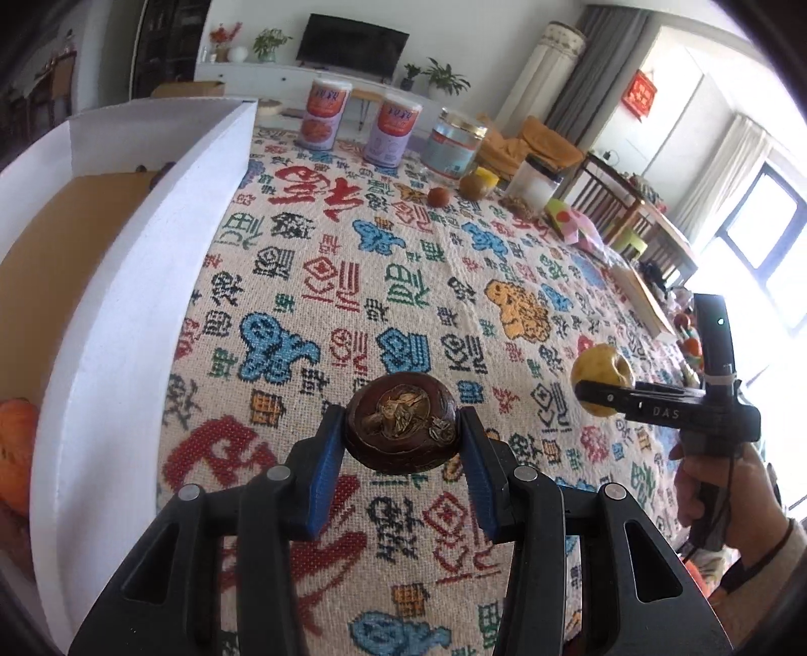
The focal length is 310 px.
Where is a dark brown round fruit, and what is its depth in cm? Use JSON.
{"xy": [401, 437], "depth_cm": 9.9}
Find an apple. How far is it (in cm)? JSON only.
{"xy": [601, 371], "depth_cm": 23.9}
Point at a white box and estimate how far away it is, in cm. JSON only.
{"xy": [151, 282], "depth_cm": 12.3}
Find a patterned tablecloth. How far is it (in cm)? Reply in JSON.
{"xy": [403, 282], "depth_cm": 29.5}
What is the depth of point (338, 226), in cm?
31.5
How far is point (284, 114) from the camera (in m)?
1.879
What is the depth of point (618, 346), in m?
0.390
